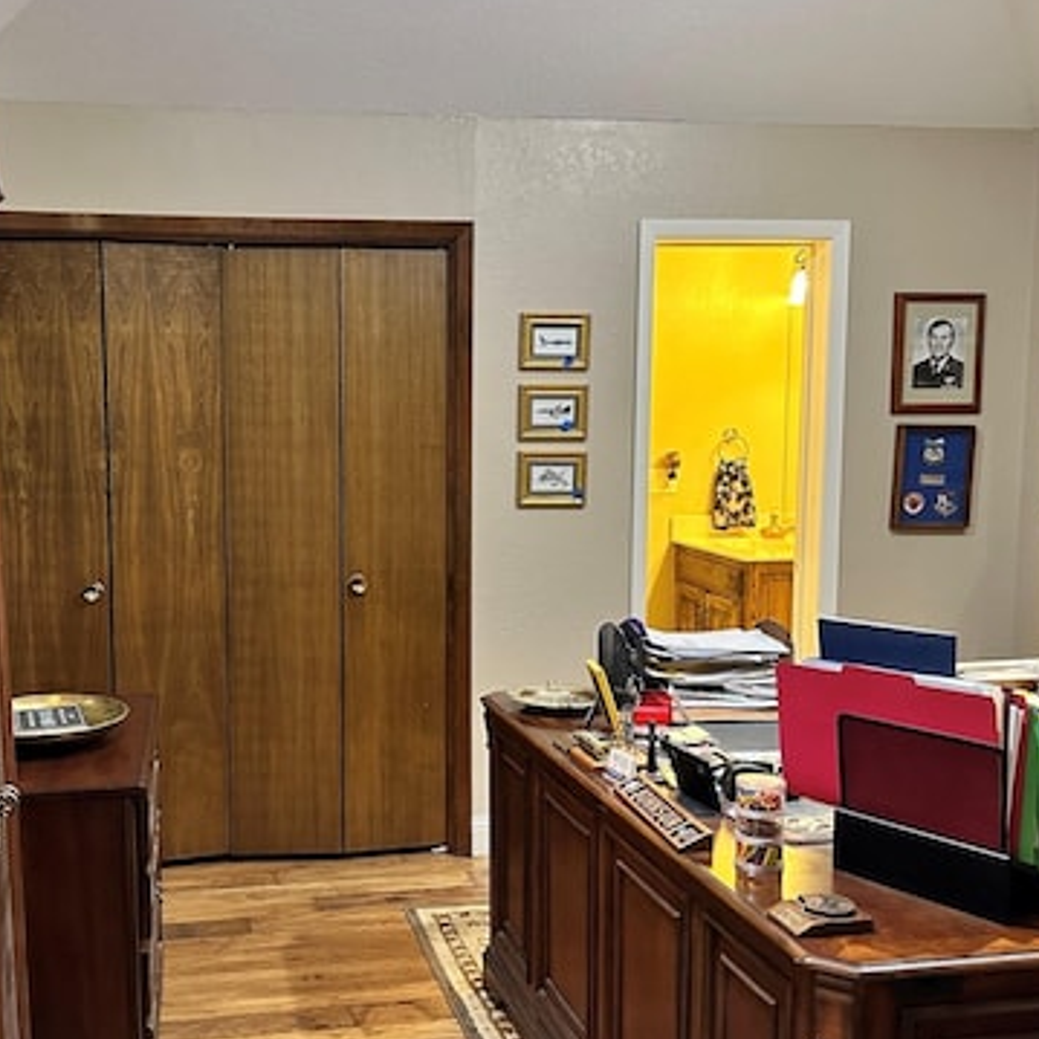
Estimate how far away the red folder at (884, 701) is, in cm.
184.9
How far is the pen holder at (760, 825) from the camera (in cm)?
192.4
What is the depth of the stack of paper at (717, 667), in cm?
275.2
